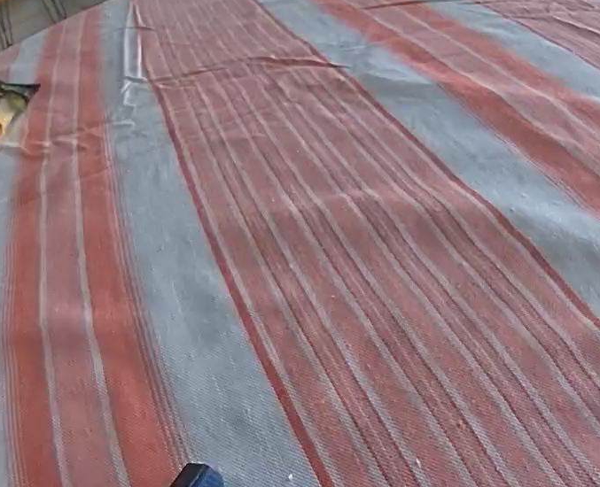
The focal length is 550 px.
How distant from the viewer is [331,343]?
0.468 feet

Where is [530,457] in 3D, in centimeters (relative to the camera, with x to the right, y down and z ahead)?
(5.1, 4.8, 10.8)

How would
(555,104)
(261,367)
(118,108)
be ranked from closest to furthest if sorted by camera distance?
1. (261,367)
2. (555,104)
3. (118,108)

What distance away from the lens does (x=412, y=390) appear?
0.419 feet

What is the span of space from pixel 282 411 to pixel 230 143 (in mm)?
125

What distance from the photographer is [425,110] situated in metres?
0.216

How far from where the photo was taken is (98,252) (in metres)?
0.191

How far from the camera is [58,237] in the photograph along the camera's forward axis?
0.669ft

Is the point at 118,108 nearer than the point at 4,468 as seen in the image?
No

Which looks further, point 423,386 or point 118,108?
point 118,108

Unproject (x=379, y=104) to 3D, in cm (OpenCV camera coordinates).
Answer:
(3.2, -5.9, 22.4)

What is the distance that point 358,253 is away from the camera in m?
0.164

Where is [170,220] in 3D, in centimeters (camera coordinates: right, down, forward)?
(-4.7, -0.9, 19.4)

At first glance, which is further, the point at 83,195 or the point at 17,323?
the point at 83,195

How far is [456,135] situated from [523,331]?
0.092 metres

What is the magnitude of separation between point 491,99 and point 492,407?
0.143m

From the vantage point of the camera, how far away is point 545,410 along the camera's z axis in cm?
11.6

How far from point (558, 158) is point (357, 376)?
112 millimetres

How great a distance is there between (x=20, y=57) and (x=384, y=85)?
337 mm

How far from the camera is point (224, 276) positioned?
169mm

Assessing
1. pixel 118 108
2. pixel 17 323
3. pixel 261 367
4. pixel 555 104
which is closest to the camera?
pixel 261 367

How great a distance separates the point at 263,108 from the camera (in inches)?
9.39

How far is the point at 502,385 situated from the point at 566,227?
0.062m
